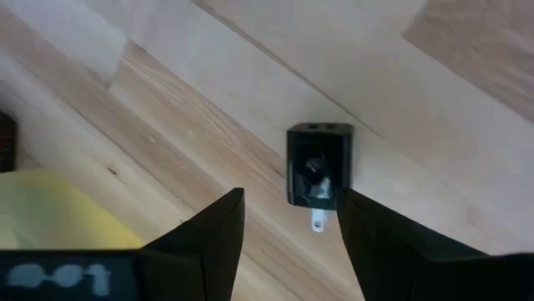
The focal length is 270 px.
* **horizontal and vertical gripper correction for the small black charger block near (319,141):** 0.013m right, 0.018m up.
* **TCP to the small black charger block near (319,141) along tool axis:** 0.022m.
